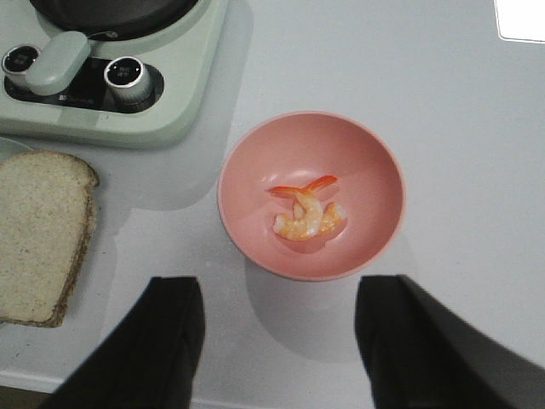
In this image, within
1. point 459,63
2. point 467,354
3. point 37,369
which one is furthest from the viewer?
point 459,63

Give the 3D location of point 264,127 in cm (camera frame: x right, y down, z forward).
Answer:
(-0.4, -5.2, 32.6)

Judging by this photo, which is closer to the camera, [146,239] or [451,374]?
[451,374]

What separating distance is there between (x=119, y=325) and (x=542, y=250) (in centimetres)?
34.9

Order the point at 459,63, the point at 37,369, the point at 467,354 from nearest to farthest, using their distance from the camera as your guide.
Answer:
the point at 467,354 → the point at 37,369 → the point at 459,63

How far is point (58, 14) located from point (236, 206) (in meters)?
0.23

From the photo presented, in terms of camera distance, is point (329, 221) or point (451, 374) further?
point (329, 221)

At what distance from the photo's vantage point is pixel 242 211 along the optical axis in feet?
1.09

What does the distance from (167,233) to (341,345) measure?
166 mm

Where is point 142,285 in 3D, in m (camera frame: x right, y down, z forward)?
(-0.102, 0.073, 0.339)

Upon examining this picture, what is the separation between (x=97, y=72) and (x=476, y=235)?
0.34 meters

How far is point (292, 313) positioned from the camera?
1.062ft

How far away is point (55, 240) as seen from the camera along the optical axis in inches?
12.80

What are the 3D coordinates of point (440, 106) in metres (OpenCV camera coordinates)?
(0.161, -0.084, 0.399)

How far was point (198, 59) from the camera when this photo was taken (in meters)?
0.36

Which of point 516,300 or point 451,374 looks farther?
point 516,300

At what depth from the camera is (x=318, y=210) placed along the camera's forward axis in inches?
13.20

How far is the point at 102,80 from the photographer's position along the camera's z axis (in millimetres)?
350

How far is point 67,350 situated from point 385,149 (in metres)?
0.28

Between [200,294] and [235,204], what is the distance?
0.689 feet

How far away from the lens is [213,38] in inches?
14.97

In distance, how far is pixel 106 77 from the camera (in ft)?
1.08

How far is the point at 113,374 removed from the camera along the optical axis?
0.257 feet
